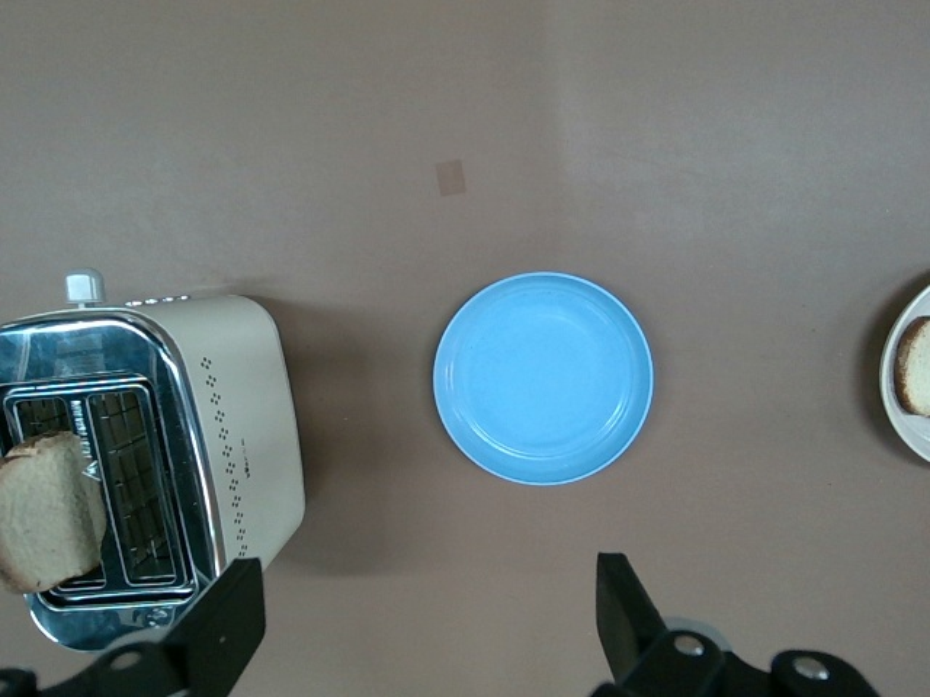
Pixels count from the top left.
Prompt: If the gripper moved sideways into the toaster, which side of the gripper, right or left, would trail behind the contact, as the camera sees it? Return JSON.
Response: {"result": "right"}

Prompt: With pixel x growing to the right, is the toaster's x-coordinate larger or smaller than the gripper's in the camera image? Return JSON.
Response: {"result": "smaller"}

